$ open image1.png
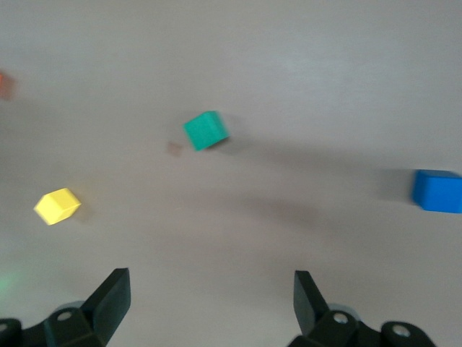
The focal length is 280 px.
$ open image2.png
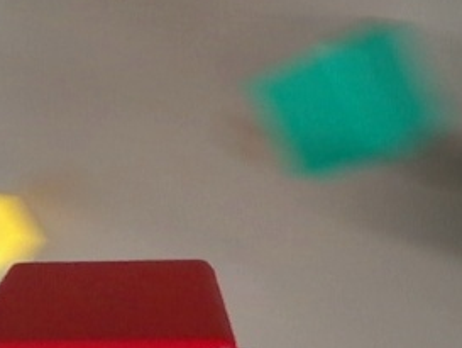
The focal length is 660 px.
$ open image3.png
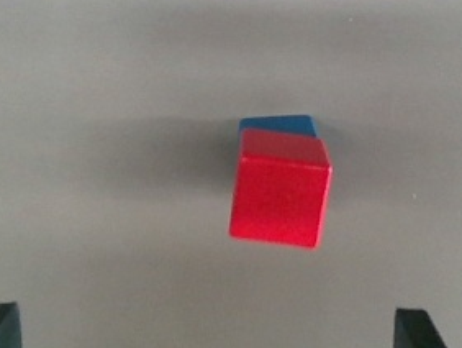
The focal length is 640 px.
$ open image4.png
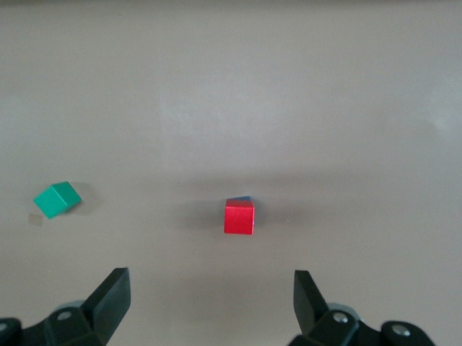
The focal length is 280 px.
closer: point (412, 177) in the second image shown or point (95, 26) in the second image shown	point (412, 177) in the second image shown
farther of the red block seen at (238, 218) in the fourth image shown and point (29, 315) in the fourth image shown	point (29, 315) in the fourth image shown
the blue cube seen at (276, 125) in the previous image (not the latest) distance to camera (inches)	16.5
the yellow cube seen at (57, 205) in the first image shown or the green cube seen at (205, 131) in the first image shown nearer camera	green cube
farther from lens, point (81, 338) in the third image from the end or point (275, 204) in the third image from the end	point (275, 204) in the third image from the end
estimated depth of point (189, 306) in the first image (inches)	23.6
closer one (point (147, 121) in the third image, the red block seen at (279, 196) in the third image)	red block seen at (279, 196) in the third image
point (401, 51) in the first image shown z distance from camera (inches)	15.4
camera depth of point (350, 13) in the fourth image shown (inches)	20.6
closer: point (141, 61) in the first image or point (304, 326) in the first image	point (304, 326) in the first image
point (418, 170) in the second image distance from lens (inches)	12.3
